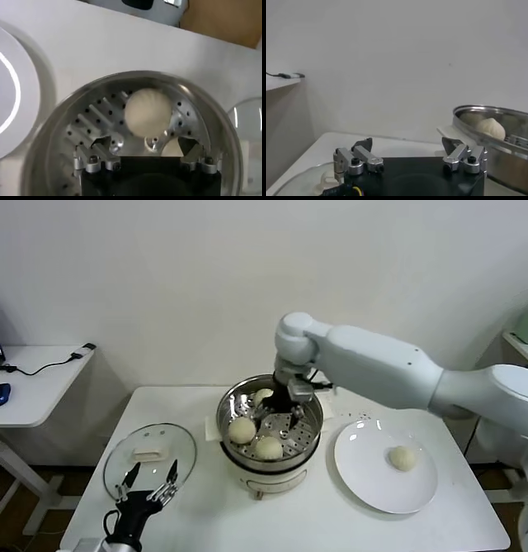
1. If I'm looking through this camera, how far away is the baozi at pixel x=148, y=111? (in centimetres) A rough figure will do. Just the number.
25
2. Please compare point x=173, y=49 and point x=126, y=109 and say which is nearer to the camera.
point x=126, y=109
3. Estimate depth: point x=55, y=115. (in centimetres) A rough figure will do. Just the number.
21
